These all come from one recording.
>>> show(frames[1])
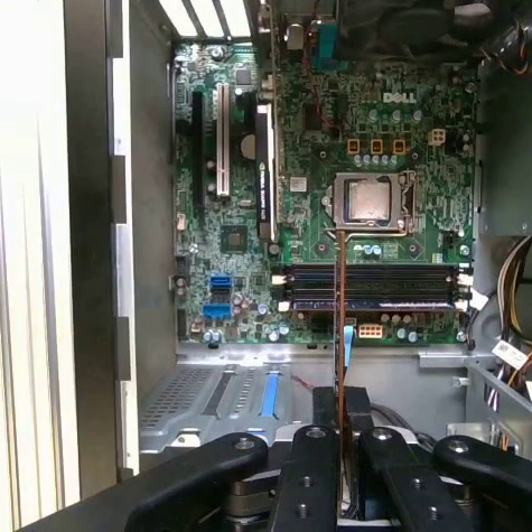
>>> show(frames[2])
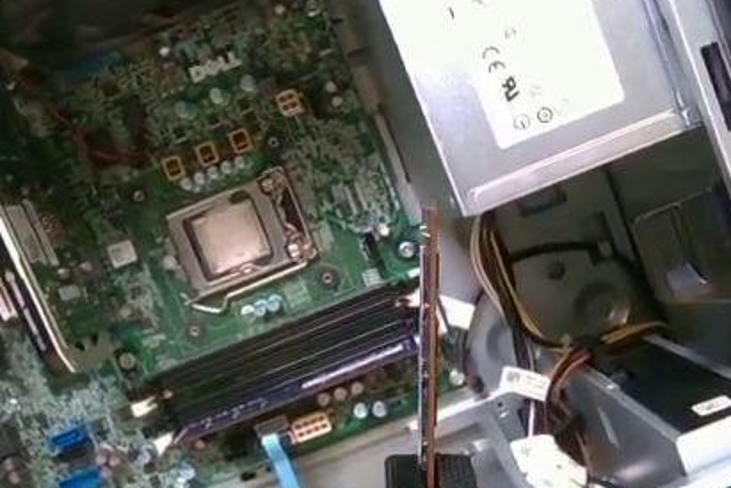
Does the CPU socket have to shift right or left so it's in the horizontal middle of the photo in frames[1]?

Left

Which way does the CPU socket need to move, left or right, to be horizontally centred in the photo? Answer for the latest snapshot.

Right

